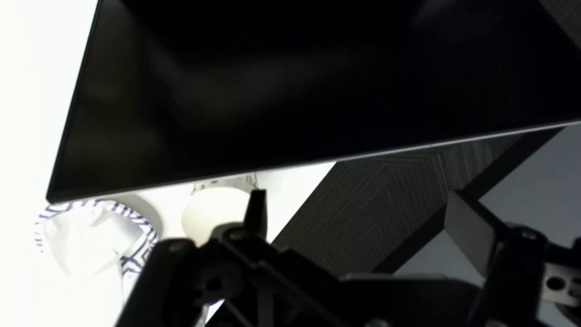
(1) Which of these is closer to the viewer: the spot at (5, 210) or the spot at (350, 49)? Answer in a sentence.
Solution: Between the spot at (5, 210) and the spot at (350, 49), the one that comes first in depth is the spot at (350, 49).
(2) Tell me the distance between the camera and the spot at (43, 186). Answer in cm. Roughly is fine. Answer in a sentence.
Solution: Measured from the camera, the spot at (43, 186) is 42cm away.
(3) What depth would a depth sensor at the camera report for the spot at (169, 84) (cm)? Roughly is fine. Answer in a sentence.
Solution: Measured from the camera, the spot at (169, 84) is 22cm away.
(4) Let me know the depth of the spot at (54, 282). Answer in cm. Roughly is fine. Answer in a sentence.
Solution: The camera sees the spot at (54, 282) at a depth of 50cm.
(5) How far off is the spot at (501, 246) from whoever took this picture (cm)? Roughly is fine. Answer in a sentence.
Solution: Measured from the camera, the spot at (501, 246) is 10cm away.
